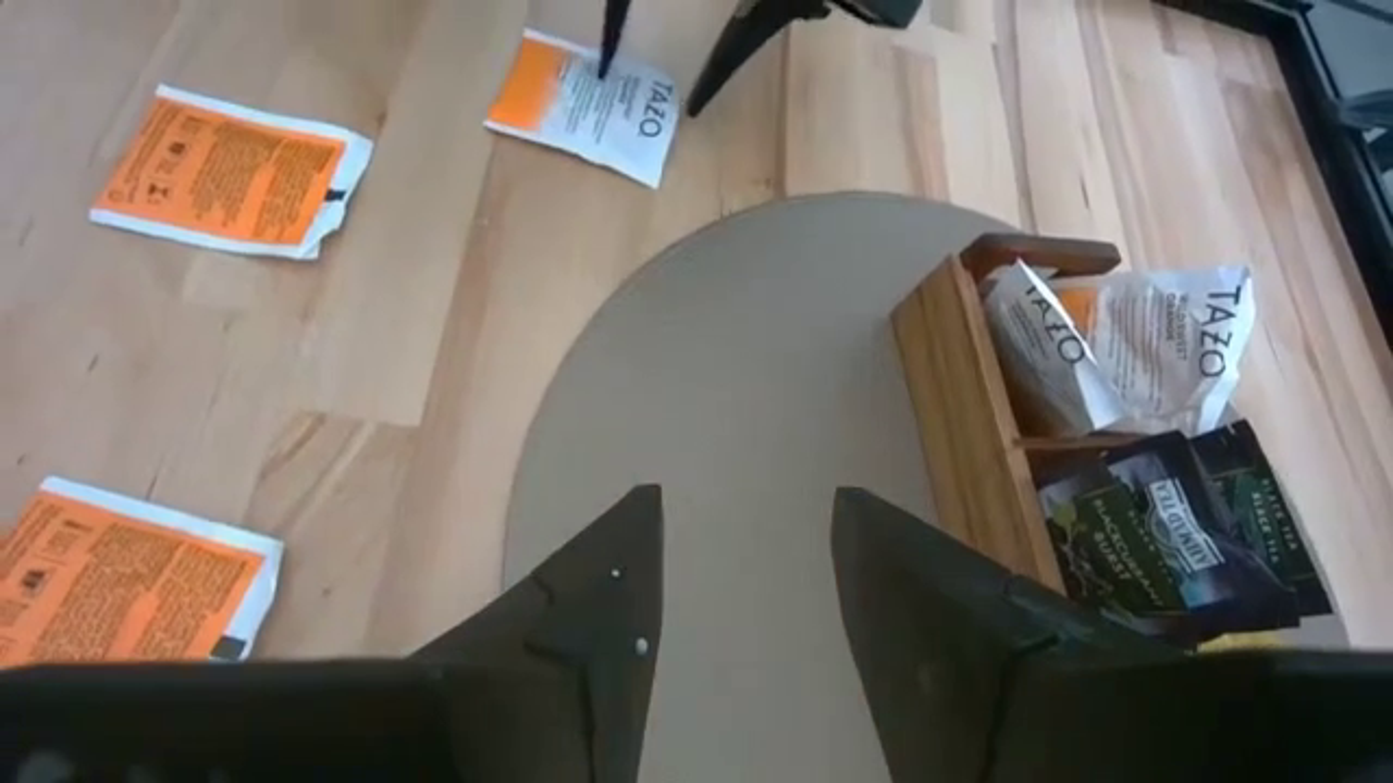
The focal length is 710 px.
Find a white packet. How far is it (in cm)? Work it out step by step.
Pixel: (606, 120)
Edges: (508, 76), (672, 135)
Apparent size = sqrt((672 - 508)**2 + (135 - 76)**2) = 174 px
Physical size ~ 8.0 cm
Depth = focal length * physical size / apparent size = 710 * 8.0 / 174 = 32.6 cm
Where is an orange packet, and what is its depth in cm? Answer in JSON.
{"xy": [233, 181], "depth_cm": 27.0}
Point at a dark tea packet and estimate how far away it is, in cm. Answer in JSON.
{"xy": [1230, 455], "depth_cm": 24.3}
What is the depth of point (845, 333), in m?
0.32
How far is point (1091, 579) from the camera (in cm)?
23.8
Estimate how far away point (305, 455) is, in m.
0.24
